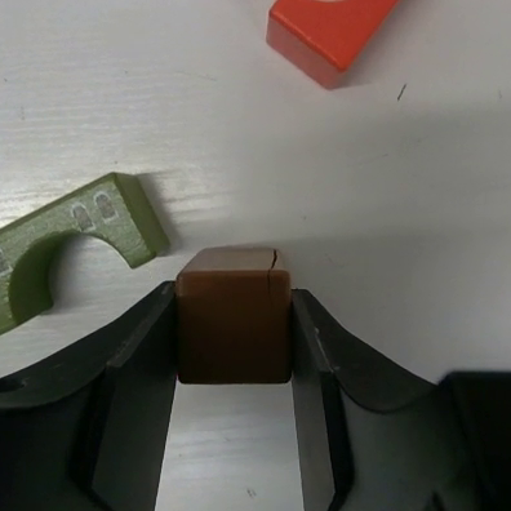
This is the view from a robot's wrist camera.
If you scanned the image starting at its left edge, which would you reach last, the brown block located at <231, 289> or the olive green arch block located at <1, 270>?
The brown block.
Seen through the back of a slide of this image, which side holds the olive green arch block located at <1, 270>, right or left?
Right.
